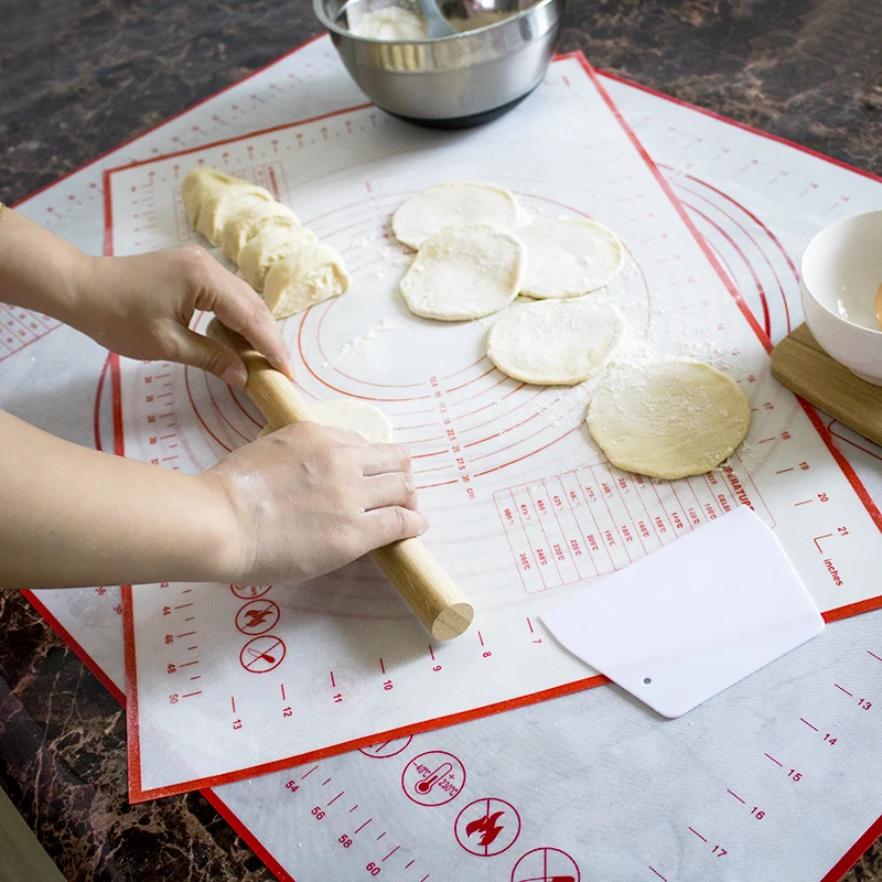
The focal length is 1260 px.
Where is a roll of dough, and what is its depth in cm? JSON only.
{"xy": [304, 279], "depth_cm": 84.4}
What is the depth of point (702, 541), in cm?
67.4
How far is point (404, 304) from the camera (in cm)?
84.6
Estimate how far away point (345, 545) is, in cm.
64.8
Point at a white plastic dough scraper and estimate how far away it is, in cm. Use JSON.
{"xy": [691, 614], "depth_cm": 64.7}
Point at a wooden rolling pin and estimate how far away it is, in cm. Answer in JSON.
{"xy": [393, 557], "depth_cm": 66.4}
